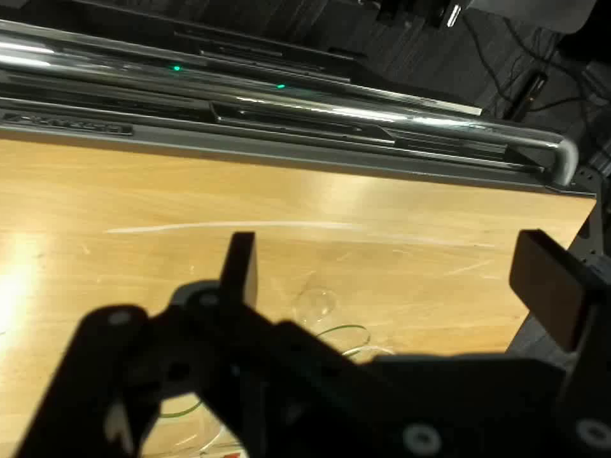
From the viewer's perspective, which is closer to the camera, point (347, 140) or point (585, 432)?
point (585, 432)

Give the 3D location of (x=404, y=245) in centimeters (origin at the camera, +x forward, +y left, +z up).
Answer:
(50.2, -10.7, -1.7)

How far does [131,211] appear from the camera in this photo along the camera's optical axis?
38.4 cm

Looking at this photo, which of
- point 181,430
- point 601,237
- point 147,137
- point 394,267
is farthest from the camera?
point 601,237

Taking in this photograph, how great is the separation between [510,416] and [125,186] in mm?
347

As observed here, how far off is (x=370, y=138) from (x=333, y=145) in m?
0.039

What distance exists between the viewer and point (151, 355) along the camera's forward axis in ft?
0.339

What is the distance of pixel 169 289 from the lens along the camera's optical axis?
0.438 meters

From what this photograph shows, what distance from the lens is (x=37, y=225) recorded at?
367 mm

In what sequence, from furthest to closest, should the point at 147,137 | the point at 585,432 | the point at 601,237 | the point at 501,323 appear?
the point at 601,237 → the point at 501,323 → the point at 147,137 → the point at 585,432

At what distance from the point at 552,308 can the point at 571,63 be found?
5.627 feet

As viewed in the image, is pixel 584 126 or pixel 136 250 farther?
pixel 584 126

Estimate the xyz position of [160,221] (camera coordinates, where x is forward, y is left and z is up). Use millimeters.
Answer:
(397, 123, 7)

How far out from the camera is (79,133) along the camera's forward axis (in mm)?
347

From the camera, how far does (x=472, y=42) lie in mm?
1349

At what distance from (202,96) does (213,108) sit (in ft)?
0.044

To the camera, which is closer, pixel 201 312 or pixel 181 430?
pixel 201 312

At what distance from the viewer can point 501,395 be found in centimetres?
8.8

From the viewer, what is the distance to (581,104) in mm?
1671

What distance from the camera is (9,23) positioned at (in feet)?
1.155

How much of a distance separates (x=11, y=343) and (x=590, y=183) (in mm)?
1897

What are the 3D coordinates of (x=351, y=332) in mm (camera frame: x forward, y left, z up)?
(553, -55, -123)

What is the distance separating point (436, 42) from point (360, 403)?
4.584 feet
